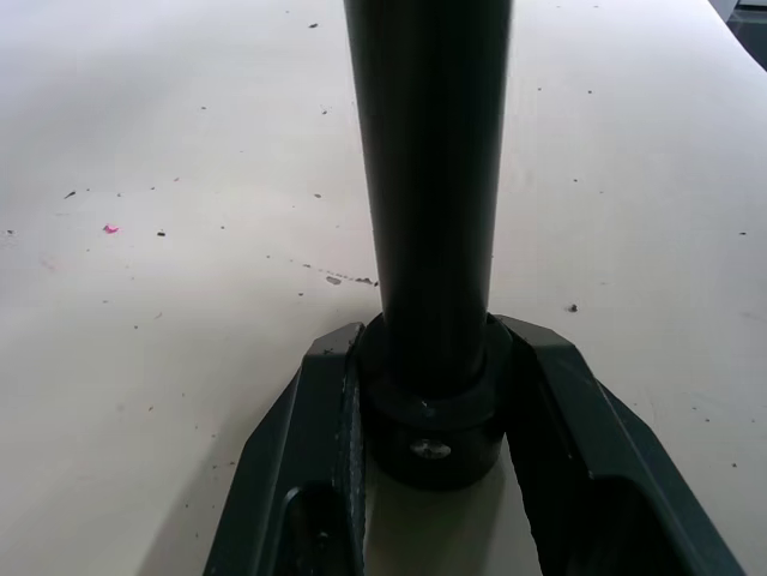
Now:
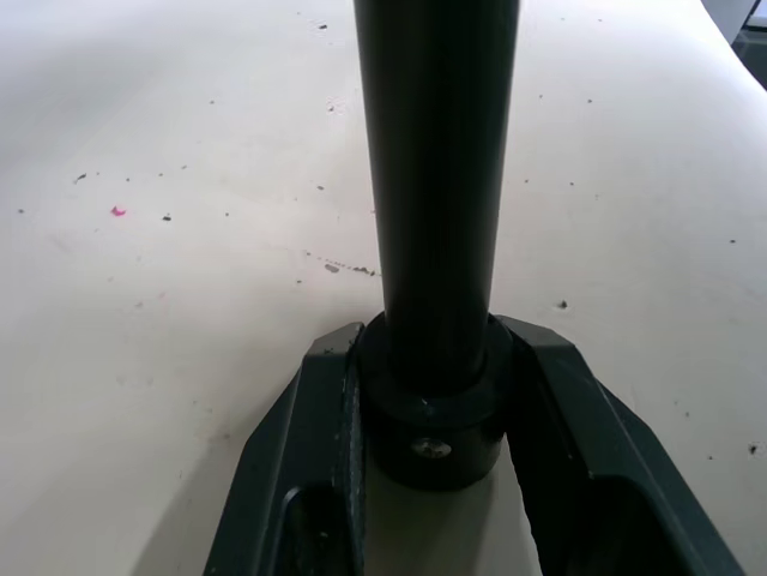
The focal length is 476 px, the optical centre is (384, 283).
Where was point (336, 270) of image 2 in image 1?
[338, 282]
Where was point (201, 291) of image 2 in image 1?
[199, 308]
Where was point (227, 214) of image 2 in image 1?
[222, 226]
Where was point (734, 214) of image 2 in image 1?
[744, 204]
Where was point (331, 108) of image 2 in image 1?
[324, 111]
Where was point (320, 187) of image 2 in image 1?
[317, 195]
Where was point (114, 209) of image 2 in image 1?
[106, 227]
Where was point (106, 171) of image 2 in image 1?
[97, 186]
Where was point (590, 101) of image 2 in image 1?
[590, 92]
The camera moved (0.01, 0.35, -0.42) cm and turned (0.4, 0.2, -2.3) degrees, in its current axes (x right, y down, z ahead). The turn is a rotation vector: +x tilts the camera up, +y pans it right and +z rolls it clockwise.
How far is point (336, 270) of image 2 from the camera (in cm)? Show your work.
Same point in image 1: (338, 282)
Lens distortion: small
Corrected for the turn = (338, 282) rotated by (-0.4, -0.2, 2.3) degrees = (336, 283)
Parallax in y = 283 - 270 = 13 px
Pixels from centre = 283 - 283 = 0 px
Depth = (focal length * move down - pixels from centre * move ahead) / parallax = (476 * 0.35 - 0 * (-0.42)) / 13 = (166.6 - 0) / 13 = 166.6 / 13 = 12.8 cm
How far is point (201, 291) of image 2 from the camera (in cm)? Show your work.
Same point in image 1: (199, 308)
Lens distortion: small
Corrected for the turn = (199, 308) rotated by (-0.4, -0.2, 2.3) degrees = (196, 304)
Parallax in y = 304 - 291 = 13 px
Pixels from centre = 304 - 283 = 21 px
Depth = (focal length * move down - pixels from centre * move ahead) / parallax = (476 * 0.35 - 21 * (-0.42)) / 13 = (166.6 - (-8.82)) / 13 = 175.42 / 13 = 13.5 cm
